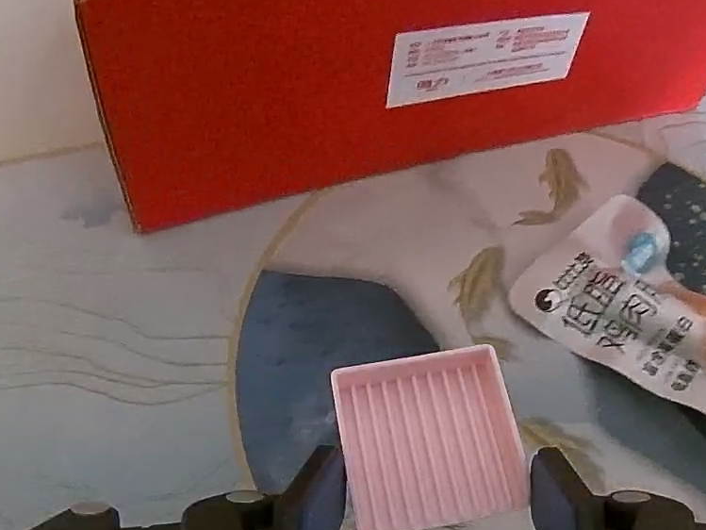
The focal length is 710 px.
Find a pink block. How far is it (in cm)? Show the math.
Location: (432, 447)
Edge pixels: (415, 356), (445, 524)
Apparent span = √((445 - 415)² + (524 - 356)²) = 171 px
Physical span ≈ 4.2 cm
Distance from the camera = focal length · physical span / apparent span = 710 · 4.2 / 171 = 17.4 cm
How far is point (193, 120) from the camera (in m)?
0.222
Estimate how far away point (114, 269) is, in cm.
24.9
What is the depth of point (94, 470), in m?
0.205
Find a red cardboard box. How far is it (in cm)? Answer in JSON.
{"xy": [243, 85], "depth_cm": 21.8}
